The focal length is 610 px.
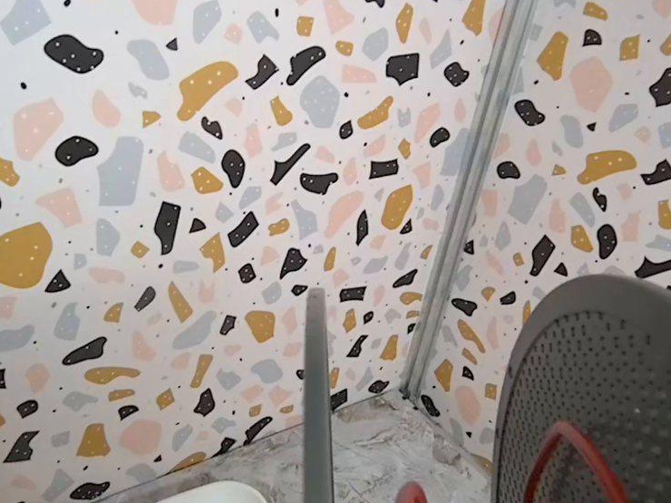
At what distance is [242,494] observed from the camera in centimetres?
73.1

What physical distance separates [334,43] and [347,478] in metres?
0.546

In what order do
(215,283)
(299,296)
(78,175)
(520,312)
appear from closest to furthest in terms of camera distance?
(78,175), (215,283), (299,296), (520,312)

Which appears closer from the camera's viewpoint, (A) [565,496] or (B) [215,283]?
(A) [565,496]

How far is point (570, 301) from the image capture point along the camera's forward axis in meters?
0.139

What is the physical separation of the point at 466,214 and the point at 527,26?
258mm

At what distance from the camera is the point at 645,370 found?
109mm

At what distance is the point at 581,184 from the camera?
2.771ft

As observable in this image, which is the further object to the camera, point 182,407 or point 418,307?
point 418,307

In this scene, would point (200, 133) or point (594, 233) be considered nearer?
point (200, 133)

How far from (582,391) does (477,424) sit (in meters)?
0.933

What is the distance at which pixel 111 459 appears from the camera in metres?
0.764

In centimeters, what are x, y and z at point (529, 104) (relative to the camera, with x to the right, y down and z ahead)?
(27.5, -18.8, 88.6)

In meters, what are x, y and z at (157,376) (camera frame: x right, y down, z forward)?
(-0.224, 0.150, 0.756)

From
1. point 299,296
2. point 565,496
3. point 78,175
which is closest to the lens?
point 565,496

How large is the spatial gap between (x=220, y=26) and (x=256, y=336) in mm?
378

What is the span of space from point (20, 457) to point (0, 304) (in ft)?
0.626

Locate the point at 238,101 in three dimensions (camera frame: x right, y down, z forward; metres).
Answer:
(-0.104, -0.145, 0.673)

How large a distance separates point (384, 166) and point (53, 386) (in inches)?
19.23

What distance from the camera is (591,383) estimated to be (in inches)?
5.07

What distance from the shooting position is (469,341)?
1008 mm

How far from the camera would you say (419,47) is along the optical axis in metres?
0.802

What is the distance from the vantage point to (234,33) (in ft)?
2.101
